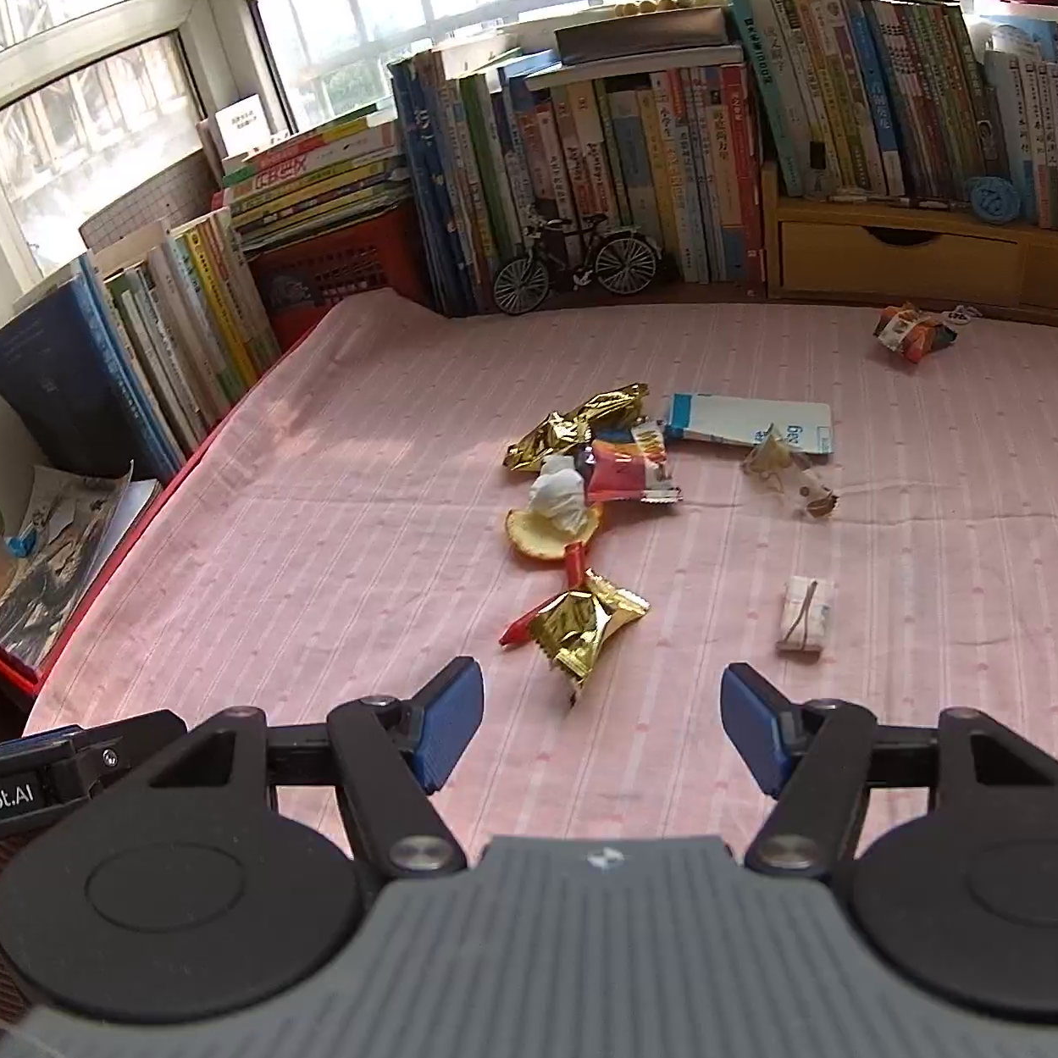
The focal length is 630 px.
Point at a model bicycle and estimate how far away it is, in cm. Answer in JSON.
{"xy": [622, 257], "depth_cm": 62.1}
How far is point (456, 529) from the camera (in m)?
0.429
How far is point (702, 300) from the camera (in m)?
0.610
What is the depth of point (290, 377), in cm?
57.1
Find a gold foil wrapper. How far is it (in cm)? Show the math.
Location: (617, 409)
Edges: (503, 461), (646, 393)
Apparent size = sqrt((646 - 503)^2 + (461 - 393)^2) = 158 px
Actual size ≈ 11.7 cm
Depth = focal length * actual size / apparent size = 630 * 11.7 / 158 = 46.7 cm
